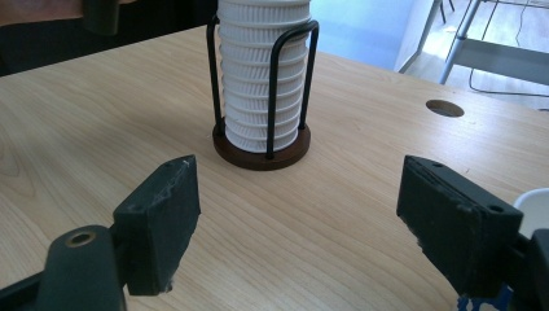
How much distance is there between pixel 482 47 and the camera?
4.836 ft

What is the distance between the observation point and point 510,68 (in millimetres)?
1468

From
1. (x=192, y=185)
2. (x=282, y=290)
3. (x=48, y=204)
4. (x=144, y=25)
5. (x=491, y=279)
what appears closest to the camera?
(x=491, y=279)

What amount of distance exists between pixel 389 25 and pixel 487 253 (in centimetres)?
183.9

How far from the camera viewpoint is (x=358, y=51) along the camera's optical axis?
178.6cm

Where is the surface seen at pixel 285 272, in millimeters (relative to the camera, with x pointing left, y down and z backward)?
(-9, 81, -195)

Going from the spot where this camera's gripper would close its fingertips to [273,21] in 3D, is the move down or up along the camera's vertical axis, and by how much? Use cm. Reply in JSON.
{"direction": "up", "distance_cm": 10.4}

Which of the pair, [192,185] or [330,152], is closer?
[192,185]

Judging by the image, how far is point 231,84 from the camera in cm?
24.3

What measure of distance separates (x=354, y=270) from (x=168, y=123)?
0.253 m

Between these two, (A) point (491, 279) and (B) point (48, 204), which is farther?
(B) point (48, 204)

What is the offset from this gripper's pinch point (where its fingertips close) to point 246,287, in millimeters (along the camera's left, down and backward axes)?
(27, 79, -74)

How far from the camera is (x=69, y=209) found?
0.229m

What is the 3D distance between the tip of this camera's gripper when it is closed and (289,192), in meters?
0.143

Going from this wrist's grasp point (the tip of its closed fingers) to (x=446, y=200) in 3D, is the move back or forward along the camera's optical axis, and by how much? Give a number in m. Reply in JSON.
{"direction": "back", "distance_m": 0.038}

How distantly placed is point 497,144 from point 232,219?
317 millimetres

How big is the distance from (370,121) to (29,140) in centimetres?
38.7

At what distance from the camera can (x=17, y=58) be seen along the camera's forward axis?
982mm

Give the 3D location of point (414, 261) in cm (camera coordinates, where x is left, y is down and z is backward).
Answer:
(-10.5, 7.7, -20.6)

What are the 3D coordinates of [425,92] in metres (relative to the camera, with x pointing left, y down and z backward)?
(-0.230, -0.096, -0.422)

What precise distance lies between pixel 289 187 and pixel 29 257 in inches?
7.91

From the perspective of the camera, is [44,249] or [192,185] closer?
[192,185]

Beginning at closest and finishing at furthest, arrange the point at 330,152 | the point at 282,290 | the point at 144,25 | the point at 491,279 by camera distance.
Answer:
1. the point at 491,279
2. the point at 282,290
3. the point at 330,152
4. the point at 144,25

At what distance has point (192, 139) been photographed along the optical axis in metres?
0.309

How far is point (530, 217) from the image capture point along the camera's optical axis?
0.134 m

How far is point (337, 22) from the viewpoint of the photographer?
69.09 inches

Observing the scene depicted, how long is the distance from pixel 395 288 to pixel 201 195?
166 mm
